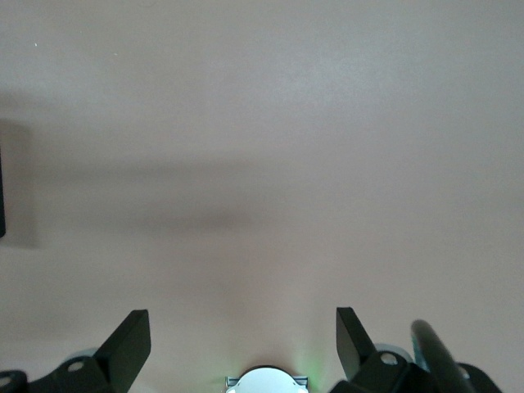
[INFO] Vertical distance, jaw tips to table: 0.451 m.
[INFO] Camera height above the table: 0.593 m.
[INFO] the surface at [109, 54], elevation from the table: 0.000 m.
